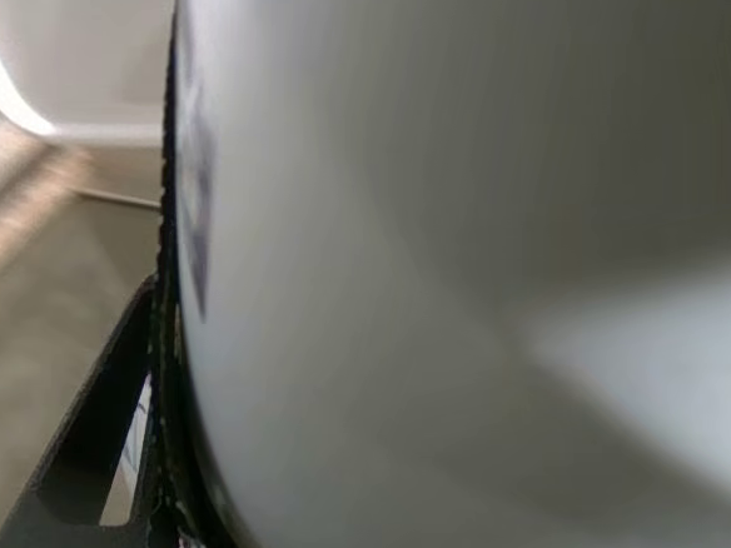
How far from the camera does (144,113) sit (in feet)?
1.06

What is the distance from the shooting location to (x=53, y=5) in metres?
0.30

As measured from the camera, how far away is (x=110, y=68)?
12.24 inches

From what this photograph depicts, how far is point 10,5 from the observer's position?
0.30m
